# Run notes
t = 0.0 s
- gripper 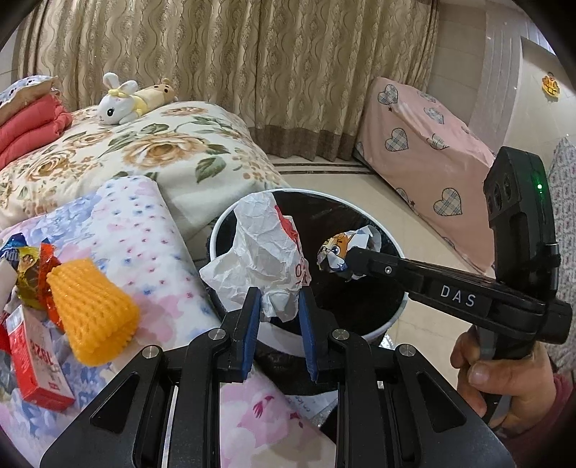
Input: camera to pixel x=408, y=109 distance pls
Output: 1166 mm
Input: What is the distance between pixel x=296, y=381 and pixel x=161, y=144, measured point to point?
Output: 460 mm
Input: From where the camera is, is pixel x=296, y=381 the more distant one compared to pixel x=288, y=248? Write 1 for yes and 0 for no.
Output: 1
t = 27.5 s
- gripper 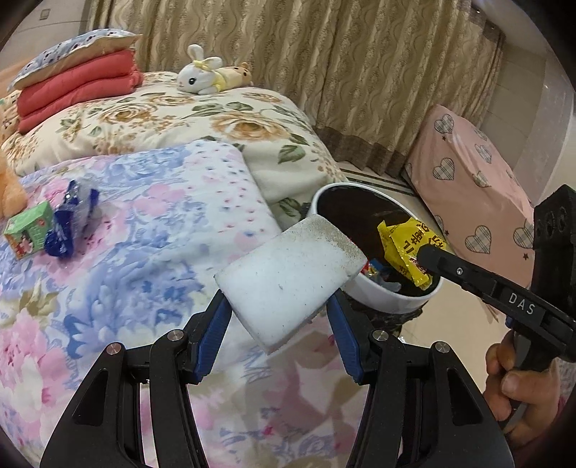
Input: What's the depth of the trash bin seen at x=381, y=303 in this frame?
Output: 191 mm
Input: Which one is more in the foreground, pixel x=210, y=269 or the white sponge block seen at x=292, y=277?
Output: The white sponge block seen at x=292, y=277
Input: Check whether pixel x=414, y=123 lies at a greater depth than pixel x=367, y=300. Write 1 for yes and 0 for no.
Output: 1
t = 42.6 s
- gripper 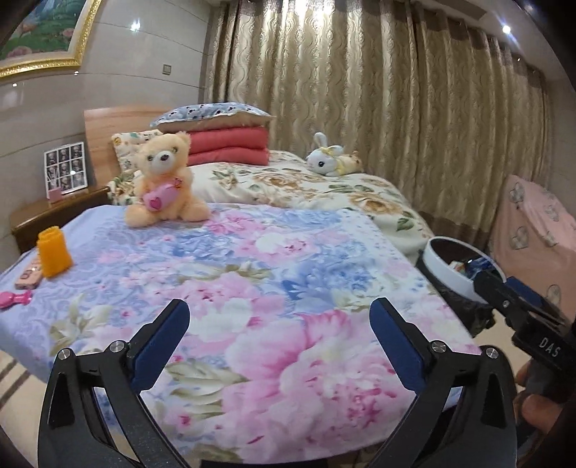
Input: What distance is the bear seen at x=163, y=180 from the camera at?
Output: 423 mm
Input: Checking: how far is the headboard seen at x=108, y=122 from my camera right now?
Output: 860 mm
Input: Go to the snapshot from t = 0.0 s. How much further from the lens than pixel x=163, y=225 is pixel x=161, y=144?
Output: 126 mm
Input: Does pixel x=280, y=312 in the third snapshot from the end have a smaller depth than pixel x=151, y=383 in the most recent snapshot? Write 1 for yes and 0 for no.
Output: 0
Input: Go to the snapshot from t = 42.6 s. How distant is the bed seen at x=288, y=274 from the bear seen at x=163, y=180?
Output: 328 mm
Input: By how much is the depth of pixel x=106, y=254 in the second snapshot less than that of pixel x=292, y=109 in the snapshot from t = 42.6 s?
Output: 1368 mm
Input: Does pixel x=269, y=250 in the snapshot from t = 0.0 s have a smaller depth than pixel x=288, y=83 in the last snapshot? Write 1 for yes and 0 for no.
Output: 1
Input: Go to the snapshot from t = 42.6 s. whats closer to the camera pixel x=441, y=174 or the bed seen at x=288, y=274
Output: The bed seen at x=288, y=274
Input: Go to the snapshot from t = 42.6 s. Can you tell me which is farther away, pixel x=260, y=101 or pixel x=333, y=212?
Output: Pixel x=260, y=101
